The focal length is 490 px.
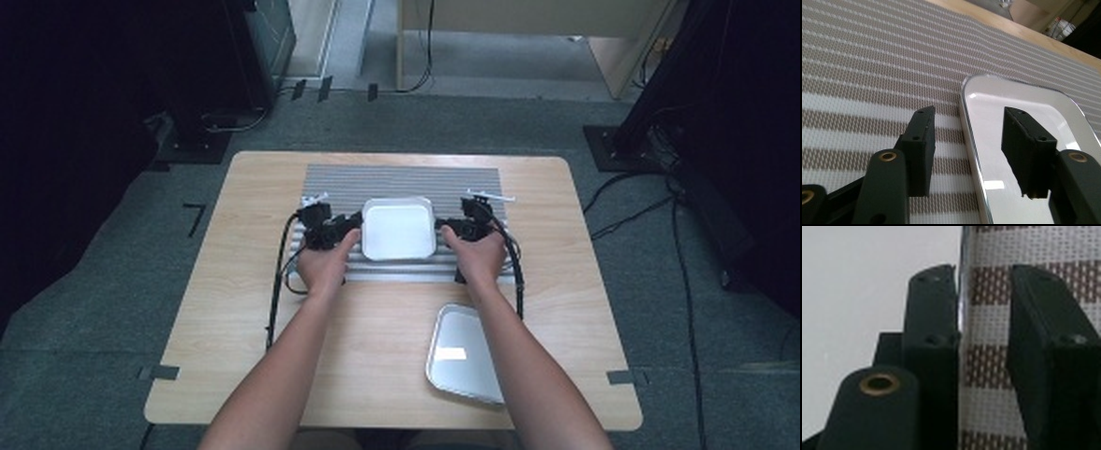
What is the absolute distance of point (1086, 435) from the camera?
7.9 cm

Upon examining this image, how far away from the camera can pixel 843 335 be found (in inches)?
6.34

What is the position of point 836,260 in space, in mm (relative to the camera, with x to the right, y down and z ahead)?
(-40, -27, 171)

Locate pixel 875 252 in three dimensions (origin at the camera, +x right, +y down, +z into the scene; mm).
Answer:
(-26, -29, 164)

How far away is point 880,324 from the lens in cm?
15.1

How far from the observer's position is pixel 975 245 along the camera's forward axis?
0.472ft

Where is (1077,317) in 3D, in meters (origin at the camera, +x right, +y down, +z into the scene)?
(0.021, -0.003, 0.082)

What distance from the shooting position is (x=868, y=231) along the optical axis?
0.17 metres

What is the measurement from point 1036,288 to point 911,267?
0.231 ft

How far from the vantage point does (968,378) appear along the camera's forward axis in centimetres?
13.5

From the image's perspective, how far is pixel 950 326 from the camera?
0.08m

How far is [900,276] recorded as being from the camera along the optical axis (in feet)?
0.51

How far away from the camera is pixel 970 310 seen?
137 mm

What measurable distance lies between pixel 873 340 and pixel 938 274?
0.199ft

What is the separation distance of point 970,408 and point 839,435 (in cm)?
7.5

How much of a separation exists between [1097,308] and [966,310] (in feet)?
0.11

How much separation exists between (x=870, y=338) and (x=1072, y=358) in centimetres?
8.9
